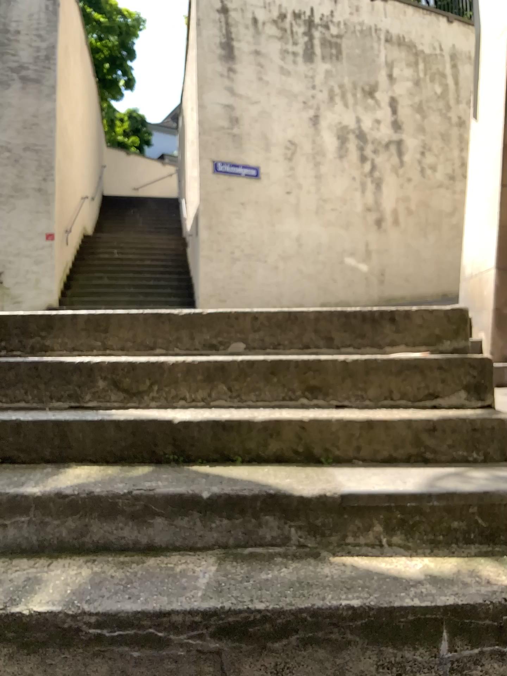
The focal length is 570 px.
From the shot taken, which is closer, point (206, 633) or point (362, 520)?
point (206, 633)

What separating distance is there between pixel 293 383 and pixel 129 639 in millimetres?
1053

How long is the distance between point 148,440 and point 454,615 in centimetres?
99

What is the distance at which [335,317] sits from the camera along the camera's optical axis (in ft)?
7.53

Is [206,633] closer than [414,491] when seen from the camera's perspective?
Yes

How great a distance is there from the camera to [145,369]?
2070 mm

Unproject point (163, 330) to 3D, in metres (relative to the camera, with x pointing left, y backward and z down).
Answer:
(0.37, -2.33, -0.02)

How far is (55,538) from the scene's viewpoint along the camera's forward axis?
149 cm

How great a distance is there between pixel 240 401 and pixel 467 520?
0.85 meters

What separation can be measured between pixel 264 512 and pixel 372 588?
348 millimetres

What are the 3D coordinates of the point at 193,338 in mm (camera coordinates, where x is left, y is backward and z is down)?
(251, -2322, 8)

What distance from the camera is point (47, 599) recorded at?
48.7 inches

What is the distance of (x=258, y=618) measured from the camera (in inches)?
46.9

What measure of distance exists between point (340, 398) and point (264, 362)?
304 millimetres

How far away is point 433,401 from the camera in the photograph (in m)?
2.02

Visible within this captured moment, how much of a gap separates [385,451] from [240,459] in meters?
0.45

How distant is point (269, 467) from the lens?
171 cm

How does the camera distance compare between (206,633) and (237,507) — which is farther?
(237,507)

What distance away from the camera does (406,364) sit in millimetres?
2031

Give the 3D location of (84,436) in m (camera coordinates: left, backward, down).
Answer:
(0.53, -1.78, 0.31)

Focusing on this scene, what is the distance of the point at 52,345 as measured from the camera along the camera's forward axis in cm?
232
